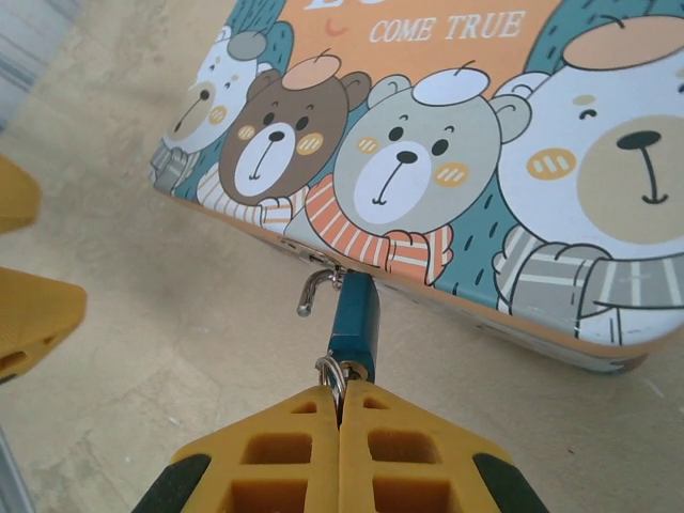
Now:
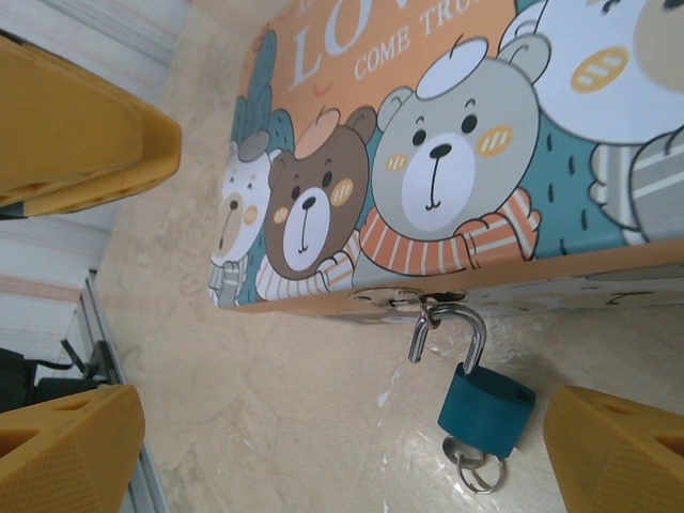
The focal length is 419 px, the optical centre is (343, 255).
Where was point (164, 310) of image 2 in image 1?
hidden
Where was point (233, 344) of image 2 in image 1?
[157, 310]
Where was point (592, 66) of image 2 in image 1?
moved
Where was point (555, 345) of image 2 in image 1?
hidden
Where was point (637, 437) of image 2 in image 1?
on the gripper
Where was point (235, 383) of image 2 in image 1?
[158, 353]
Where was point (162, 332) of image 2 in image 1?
hidden
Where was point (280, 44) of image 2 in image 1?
out of view
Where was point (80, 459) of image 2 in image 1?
on the gripper
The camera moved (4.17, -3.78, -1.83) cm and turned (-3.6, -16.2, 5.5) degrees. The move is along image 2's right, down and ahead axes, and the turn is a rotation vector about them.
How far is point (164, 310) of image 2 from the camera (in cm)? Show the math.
In image 1: hidden, so can't triangulate
Depth by eye: about 39.9 cm
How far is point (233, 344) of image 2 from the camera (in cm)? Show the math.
In image 1: (157, 310)
Lens distortion: small
Corrected for the turn = (157, 310) rotated by (3.6, 16.2, -5.5) degrees = (291, 291)
Parallax in x = 291 - 233 = 58 px
Pixels from centre = 291 - 343 = -52 px
Depth = (focal length * move right - pixels from centre * move ahead) / parallax = (419 * 4.17 - (-52) * (-1.83)) / 58 = (1747.23 - 95.16) / 58 = 1652.07 / 58 = 28.5 cm
